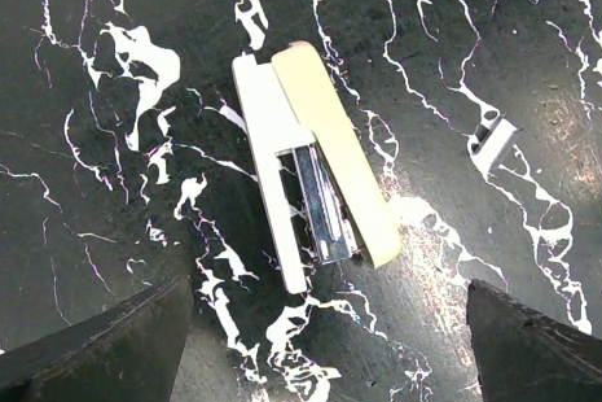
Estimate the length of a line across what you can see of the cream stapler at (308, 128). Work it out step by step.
Physical size ≈ 9.3 cm
Edge pixels: (288, 48), (341, 259)
Size in the image = sqrt((341 - 288)^2 + (259 - 48)^2) = 218 px
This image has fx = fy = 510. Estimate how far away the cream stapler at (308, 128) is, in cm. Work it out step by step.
Depth = focal length * physical size / size in the image = 510 * 9.3 / 218 = 21.8 cm
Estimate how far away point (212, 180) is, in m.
0.24
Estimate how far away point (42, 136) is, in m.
0.23
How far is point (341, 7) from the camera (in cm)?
24.2
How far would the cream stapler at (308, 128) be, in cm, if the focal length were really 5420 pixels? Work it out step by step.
Depth = focal length * physical size / size in the image = 5420 * 9.3 / 218 = 231.2 cm
